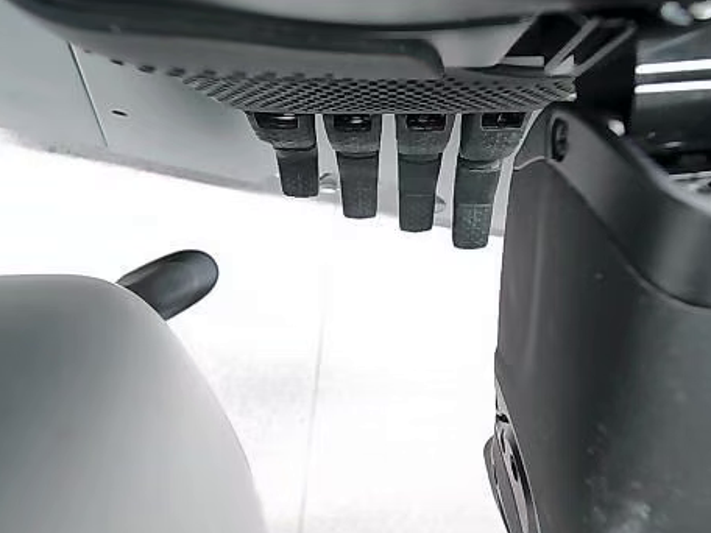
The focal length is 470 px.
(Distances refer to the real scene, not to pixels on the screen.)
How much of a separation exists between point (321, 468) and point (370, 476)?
63mm

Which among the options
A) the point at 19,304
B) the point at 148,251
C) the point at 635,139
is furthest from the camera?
the point at 148,251

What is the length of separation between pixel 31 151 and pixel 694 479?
0.715 m

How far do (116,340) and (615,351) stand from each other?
0.098 metres

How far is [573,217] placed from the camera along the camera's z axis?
0.069m

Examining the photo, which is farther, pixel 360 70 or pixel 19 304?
pixel 19 304

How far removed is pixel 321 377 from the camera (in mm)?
612

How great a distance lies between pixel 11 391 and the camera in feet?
0.289

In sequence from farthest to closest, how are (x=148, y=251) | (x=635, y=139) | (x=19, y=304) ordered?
1. (x=148, y=251)
2. (x=19, y=304)
3. (x=635, y=139)

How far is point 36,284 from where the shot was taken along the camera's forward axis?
0.361 feet

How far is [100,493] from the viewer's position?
0.109 meters

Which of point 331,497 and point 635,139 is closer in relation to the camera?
point 635,139

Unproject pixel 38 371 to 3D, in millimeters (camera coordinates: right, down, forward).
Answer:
(-58, 19, 90)

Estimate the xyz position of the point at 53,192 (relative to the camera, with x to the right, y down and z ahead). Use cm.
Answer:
(-36.9, -9.2, 60.2)

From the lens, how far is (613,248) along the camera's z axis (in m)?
0.062

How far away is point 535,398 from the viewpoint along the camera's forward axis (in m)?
0.094

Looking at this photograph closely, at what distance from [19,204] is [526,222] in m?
0.686

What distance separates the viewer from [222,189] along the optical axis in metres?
0.562

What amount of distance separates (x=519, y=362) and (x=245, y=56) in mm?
74

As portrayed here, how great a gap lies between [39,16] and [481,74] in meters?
0.059

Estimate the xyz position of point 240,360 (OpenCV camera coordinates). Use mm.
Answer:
(-139, 115, 591)

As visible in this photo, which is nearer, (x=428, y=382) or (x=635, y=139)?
(x=635, y=139)

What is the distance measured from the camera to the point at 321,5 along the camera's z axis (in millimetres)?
55
